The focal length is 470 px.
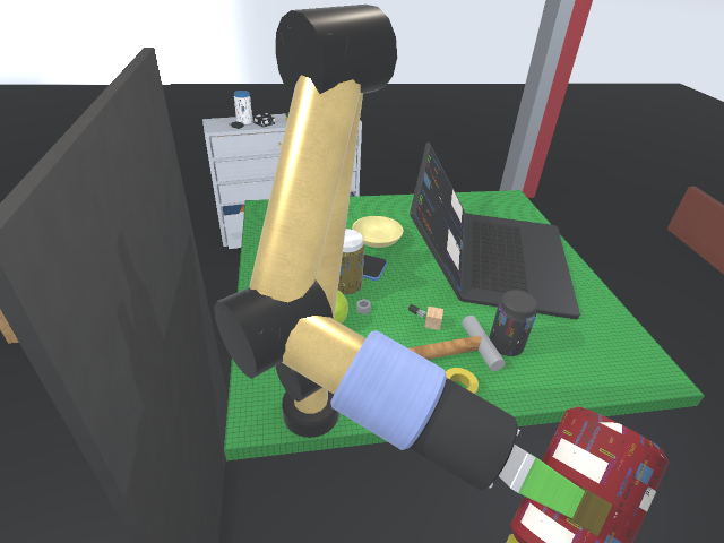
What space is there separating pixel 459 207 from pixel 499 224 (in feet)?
0.342

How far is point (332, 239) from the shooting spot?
456mm

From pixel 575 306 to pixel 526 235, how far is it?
248 mm

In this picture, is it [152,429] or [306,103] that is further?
[152,429]

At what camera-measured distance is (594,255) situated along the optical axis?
260.8 centimetres

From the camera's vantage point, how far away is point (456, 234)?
1.028m

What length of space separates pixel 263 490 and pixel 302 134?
140.8cm

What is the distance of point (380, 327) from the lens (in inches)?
33.58

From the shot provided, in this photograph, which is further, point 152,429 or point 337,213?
point 152,429

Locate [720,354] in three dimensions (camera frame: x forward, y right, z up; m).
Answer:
(2.032, 1.555, -0.361)

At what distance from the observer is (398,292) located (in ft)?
3.067

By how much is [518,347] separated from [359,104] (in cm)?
56.0

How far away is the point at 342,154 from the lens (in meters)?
0.354

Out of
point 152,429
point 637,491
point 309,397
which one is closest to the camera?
point 637,491

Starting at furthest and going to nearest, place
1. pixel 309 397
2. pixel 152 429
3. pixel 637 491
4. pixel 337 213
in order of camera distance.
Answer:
pixel 152 429 > pixel 309 397 > pixel 337 213 > pixel 637 491

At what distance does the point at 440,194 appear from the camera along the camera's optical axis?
1.023m

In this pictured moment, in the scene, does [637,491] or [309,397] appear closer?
[637,491]

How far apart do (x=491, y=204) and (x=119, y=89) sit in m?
0.891

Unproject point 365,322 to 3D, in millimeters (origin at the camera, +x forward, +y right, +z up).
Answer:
(861, 7, -95)

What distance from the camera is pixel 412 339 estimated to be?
83.1 cm

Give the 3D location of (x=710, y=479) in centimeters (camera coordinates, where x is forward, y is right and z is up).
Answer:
(156.7, 116.9, -69.5)

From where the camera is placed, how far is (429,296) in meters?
0.928

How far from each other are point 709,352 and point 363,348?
7.556 ft
